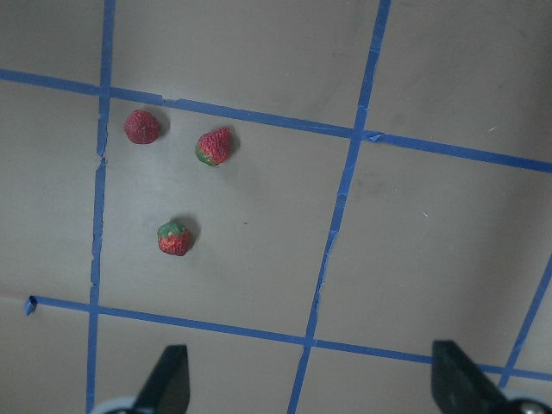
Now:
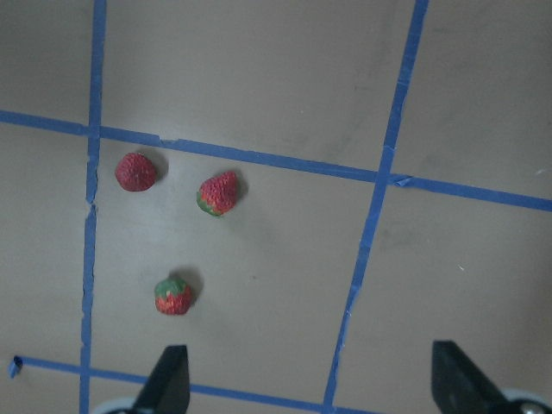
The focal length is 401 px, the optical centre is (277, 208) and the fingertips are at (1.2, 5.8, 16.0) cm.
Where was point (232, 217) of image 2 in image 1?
[226, 169]
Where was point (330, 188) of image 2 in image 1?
[312, 143]
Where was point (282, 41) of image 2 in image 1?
[270, 13]
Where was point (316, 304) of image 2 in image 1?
[299, 246]
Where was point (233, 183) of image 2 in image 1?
[227, 137]
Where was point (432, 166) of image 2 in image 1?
[400, 123]
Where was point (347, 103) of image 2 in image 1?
[326, 67]
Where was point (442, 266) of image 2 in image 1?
[408, 213]
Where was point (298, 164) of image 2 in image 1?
[284, 121]
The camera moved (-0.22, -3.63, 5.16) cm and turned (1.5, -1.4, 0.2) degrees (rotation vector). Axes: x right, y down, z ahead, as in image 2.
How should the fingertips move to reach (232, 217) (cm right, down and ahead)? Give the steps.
Same point in image 1: (226, 169)
Lens distortion: small
Without the rotation = (226, 169) rotated by (-1.5, 1.4, -0.2) degrees = (236, 180)
Parallax in y = 180 - 217 = -37 px
Pixels from centre = 180 - 208 = -28 px
Depth = (focal length * move down - pixels from centre * move ahead) / parallax = (401 * (-3.63) - (-28) * 5.16) / (-37) = (-1455.63 - (-144.48)) / (-37) = -1311.15 / (-37) = 35.4 cm
Right of the camera = (x - centre x) * depth / focal length = (232 - 277) * 35.4 / 401 = -4.0 cm
Down from the camera = (y - centre y) * depth / focal length = (217 - 208) * 35.4 / 401 = 0.8 cm
From the fingertips = (right, down, depth) - fingertips = (-4.0, 0.8, 35.4) - (1.2, 5.8, 16.0) = (-5.2, -5.0, 19.4) cm
Between the fingers? no
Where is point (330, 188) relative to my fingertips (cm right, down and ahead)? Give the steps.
Same point in image 1: (312, 143)
Lens distortion: small
Without the rotation = (312, 143) rotated by (-1.5, 1.4, -0.2) degrees = (322, 153)
Parallax in y = 153 - 188 = -35 px
Pixels from centre = 153 - 208 = -55 px
Depth = (focal length * move down - pixels from centre * move ahead) / parallax = (401 * (-3.63) - (-55) * 5.16) / (-35) = (-1455.63 - (-283.8)) / (-35) = -1171.83 / (-35) = 33.5 cm
Right of the camera = (x - centre x) * depth / focal length = (330 - 277) * 33.5 / 401 = 4.4 cm
Down from the camera = (y - centre y) * depth / focal length = (188 - 208) * 33.5 / 401 = -1.7 cm
From the fingertips = (right, down, depth) - fingertips = (4.4, -1.7, 33.5) - (1.2, 5.8, 16.0) = (3.2, -7.5, 17.5) cm
Between the fingers? no
